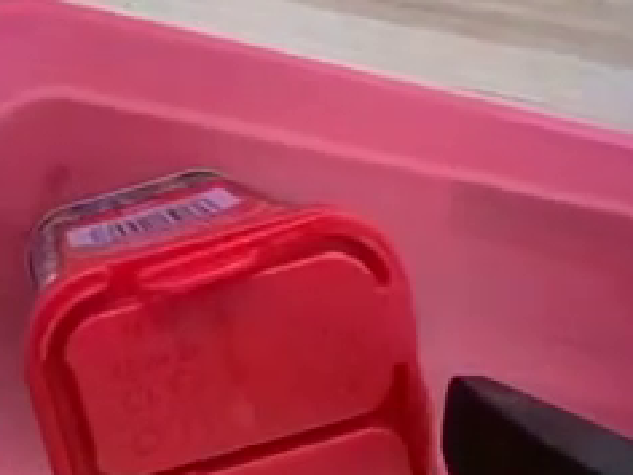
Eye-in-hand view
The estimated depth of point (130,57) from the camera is 17 cm.
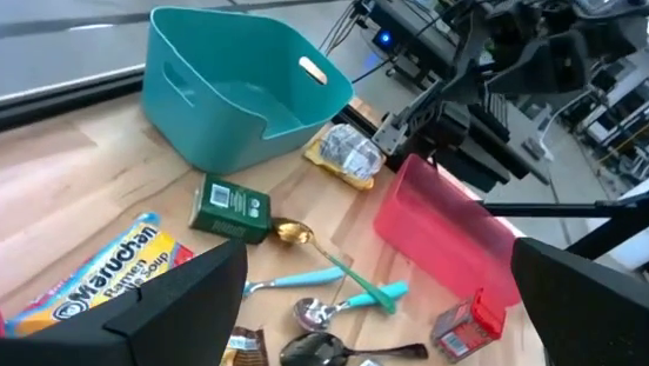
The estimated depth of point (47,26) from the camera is 184 cm.
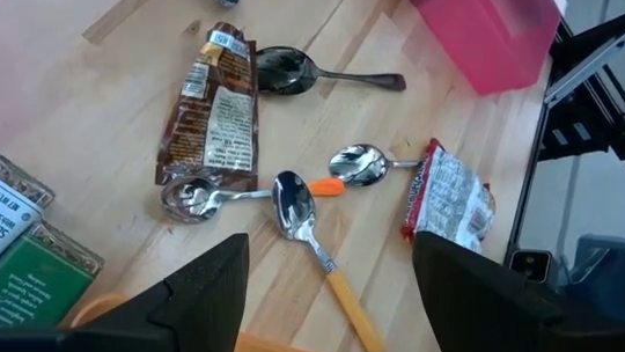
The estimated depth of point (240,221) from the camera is 29 cm.
